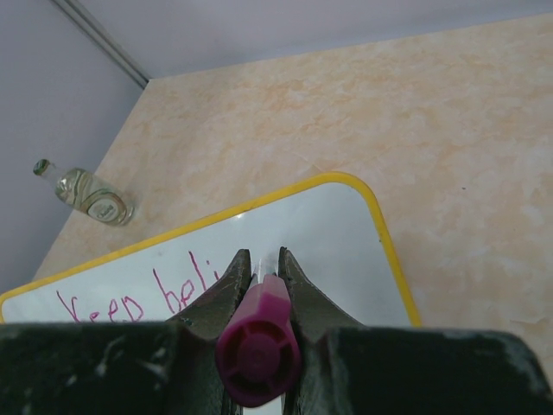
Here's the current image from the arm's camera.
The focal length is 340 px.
Does the photo show a purple marker? -> Yes.
Would pixel (268,41) be more than 1500 mm from the camera in this shot? -> No.
How far away does pixel (162,252) sit from the point where this was shot? -> 245 mm.
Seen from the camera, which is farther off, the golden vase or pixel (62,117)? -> Not in frame.
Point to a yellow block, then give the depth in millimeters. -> Not in frame.
